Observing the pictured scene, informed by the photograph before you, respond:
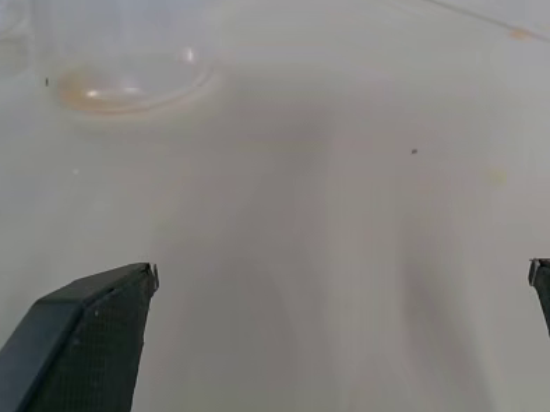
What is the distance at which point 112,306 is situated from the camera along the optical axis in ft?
0.271

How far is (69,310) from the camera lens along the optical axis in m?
0.074

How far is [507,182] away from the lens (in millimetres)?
222

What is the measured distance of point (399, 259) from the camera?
19.0cm

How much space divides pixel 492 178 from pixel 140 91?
6.87 inches

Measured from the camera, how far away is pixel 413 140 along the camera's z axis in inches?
9.83

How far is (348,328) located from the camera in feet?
0.553

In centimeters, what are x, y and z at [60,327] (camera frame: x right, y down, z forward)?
(-2.7, 1.5, 7.1)

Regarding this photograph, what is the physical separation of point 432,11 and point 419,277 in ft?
0.852

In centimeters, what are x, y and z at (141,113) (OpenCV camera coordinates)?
(-6.5, -4.5, 28.0)

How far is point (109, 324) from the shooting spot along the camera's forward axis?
0.081 meters

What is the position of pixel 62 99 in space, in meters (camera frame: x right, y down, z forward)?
(-0.107, -0.053, 0.291)

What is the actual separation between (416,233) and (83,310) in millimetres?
147

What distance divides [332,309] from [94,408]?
0.110m

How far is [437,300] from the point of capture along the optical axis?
0.572 ft

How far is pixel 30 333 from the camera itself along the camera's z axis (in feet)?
0.230
